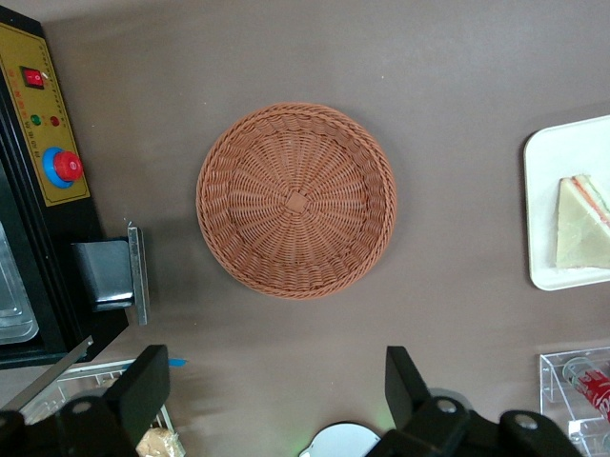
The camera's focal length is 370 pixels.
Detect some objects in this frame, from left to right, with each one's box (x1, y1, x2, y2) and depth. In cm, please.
1. clear plastic container: [0, 223, 38, 345]; 53.5 cm
2. black toaster oven: [0, 7, 132, 368]; 49.7 cm
3. white wire basket: [20, 359, 175, 432]; 70.4 cm
4. round wicker basket: [196, 103, 396, 299]; 57.8 cm
5. white square plate: [524, 116, 610, 290]; 55.6 cm
6. clear plastic container: [539, 348, 610, 457]; 67.8 cm
7. sandwich: [556, 175, 610, 268]; 53.6 cm
8. red soda bottle: [562, 357, 610, 422]; 62.4 cm

